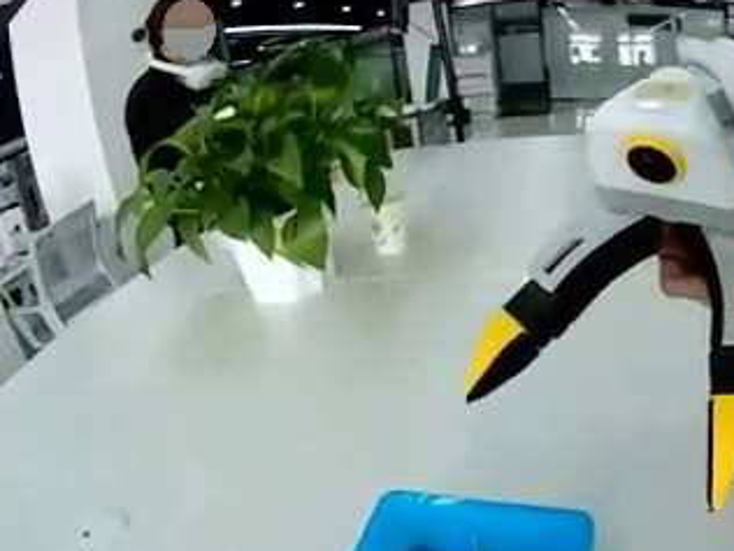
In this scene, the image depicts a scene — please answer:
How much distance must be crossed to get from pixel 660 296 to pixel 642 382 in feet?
0.550

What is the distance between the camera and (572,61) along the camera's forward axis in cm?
527.9

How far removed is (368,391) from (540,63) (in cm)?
608.9

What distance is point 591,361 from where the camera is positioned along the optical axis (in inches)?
15.98

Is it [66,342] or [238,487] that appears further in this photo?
[66,342]

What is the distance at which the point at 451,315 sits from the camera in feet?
1.802

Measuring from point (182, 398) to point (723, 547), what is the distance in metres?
0.534

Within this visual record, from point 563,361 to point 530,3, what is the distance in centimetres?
616.2

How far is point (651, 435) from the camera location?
0.998ft

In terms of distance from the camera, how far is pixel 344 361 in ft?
1.667

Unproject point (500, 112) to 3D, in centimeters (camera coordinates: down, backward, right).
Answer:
(-212.9, -589.6, 160.3)

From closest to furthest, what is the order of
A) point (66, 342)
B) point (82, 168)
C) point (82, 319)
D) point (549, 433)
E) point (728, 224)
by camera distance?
point (728, 224) < point (549, 433) < point (66, 342) < point (82, 319) < point (82, 168)

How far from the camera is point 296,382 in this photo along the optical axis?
0.495 m

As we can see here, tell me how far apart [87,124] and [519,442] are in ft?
10.603

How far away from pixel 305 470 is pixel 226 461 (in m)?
0.085

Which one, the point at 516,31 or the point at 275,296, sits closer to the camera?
the point at 275,296

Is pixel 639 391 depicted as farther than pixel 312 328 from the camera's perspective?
No

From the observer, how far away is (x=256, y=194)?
0.575m

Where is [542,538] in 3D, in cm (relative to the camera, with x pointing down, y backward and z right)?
(13.9, -22.1, 9.0)

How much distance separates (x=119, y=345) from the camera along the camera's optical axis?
28.82 inches

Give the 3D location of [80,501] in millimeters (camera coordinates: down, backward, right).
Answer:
(202, -396, -303)

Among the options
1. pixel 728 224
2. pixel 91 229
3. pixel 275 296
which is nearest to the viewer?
pixel 728 224

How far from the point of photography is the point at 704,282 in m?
0.207
